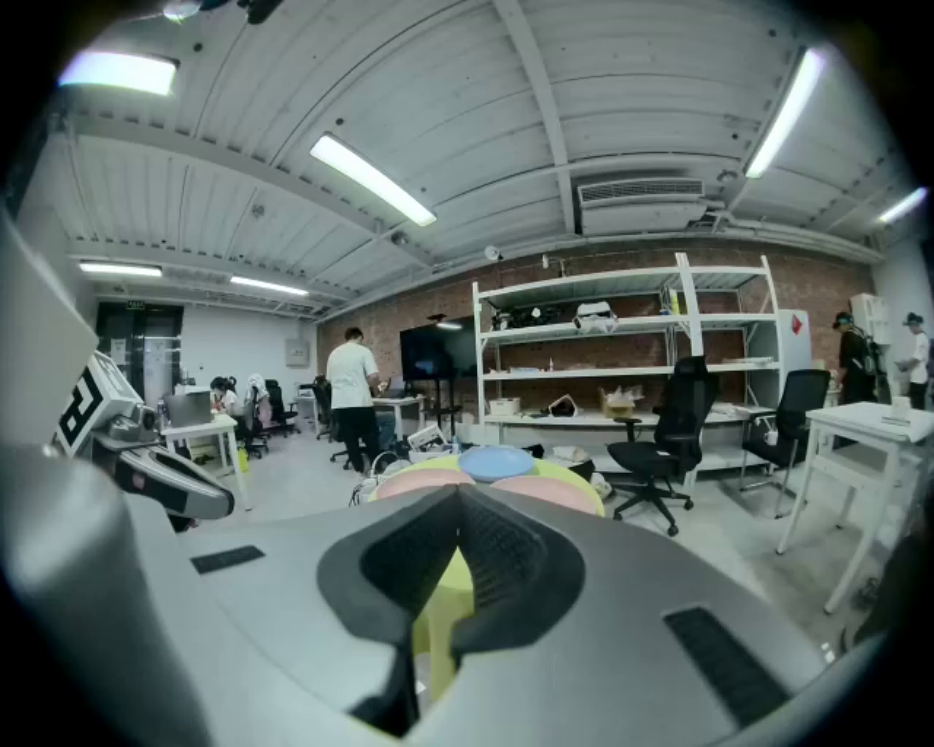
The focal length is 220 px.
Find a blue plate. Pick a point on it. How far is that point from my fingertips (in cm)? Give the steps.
Where the fingertips would meet: pixel (448, 481), depth ≈ 10.7 cm
Blue plate: pixel (488, 463), depth ≈ 73.9 cm
Ahead = object depth - fingertip depth = 73.9 - 10.7 = 63.2 cm
Right of the fingertips ≈ 9.9 cm
Down from the fingertips ≈ 24.5 cm
Straight-line distance = √(ahead² + right² + down²) = √(63.2² + 9.9² + 24.5²) = 68.5 cm
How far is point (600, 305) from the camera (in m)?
1.674
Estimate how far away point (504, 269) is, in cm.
269.8
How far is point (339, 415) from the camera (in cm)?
206.7
